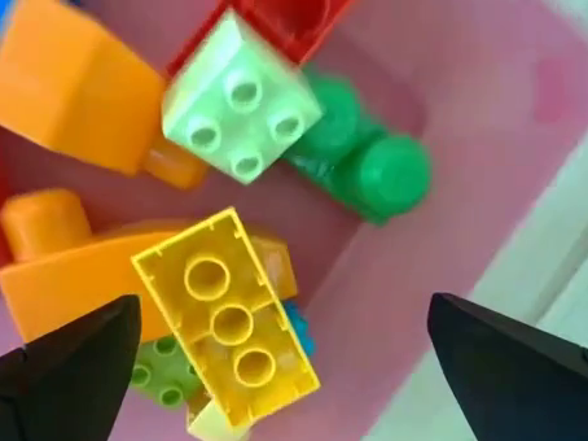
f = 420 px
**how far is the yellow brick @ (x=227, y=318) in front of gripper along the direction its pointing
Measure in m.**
Approx. 0.016 metres

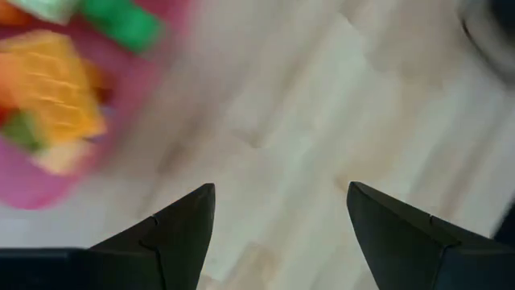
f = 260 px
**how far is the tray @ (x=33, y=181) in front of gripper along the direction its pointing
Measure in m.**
Approx. 0.057 metres

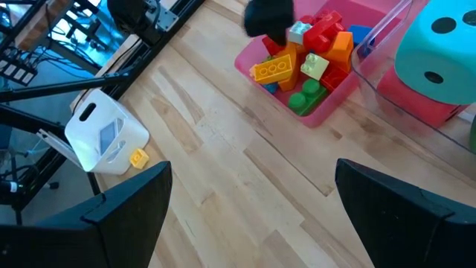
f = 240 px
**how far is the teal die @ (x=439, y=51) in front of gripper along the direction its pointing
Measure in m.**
Approx. 0.122 metres

